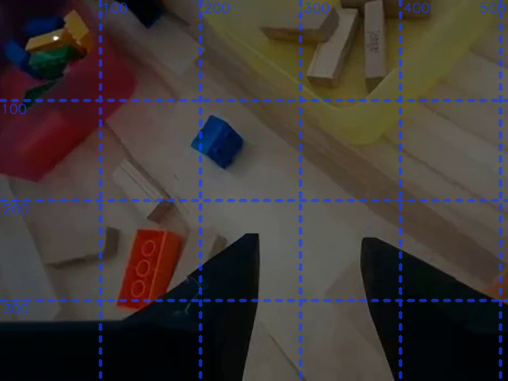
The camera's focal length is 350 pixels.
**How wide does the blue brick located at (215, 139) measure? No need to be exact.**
37 mm.

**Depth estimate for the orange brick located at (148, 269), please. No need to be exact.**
275 mm.

